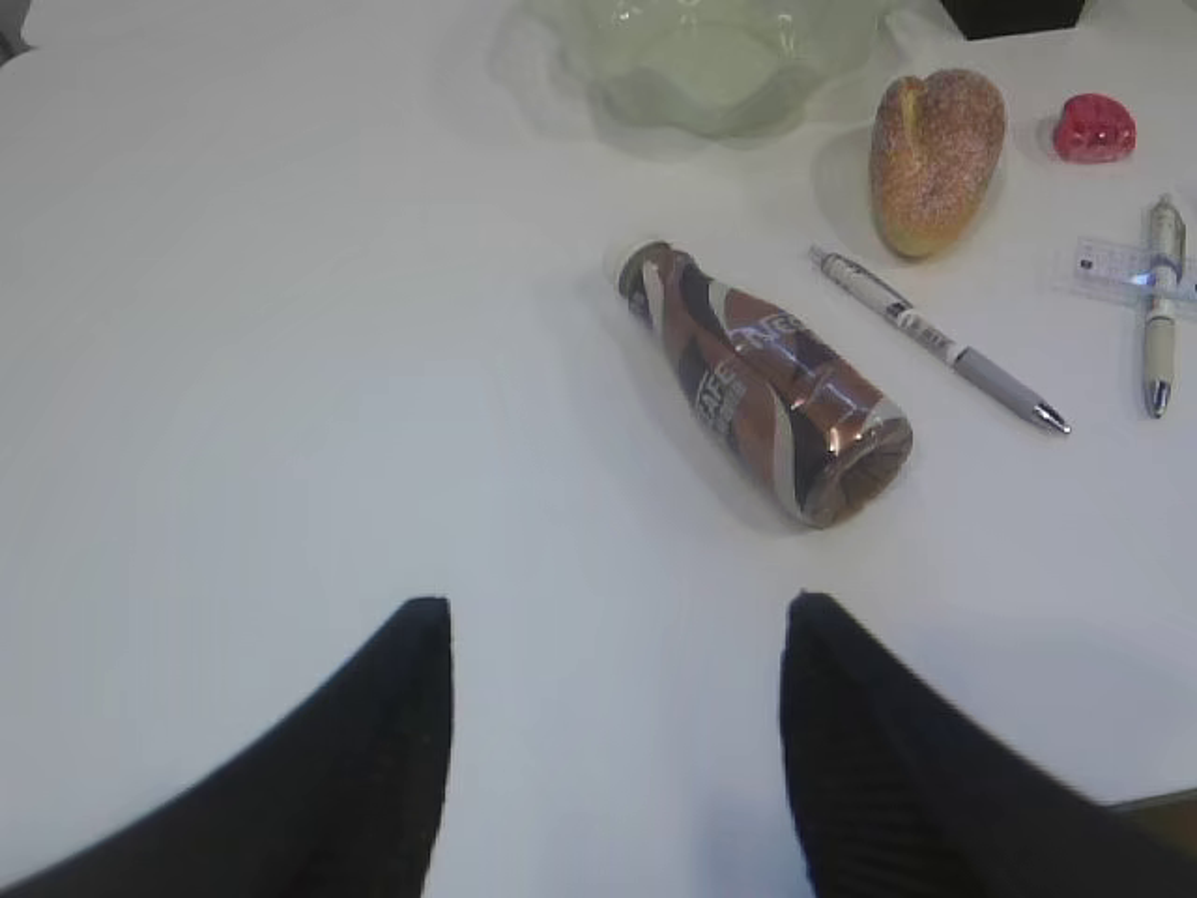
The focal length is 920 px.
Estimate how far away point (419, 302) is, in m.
0.46
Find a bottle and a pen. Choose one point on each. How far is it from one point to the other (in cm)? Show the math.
Bottle: at (792, 410), depth ≈ 34.5 cm
Pen: at (842, 270), depth ≈ 45.1 cm
Offset in the image plane ≈ 8.4 cm
Depth offset = 45.1 - 34.5 = 10.6 cm
Straight-line distance = sqrt(offset in the image plane^2 + depth offset^2) = sqrt(8.4^2 + 10.6^2) = 13.5 cm
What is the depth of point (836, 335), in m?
0.43
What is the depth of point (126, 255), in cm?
49.5
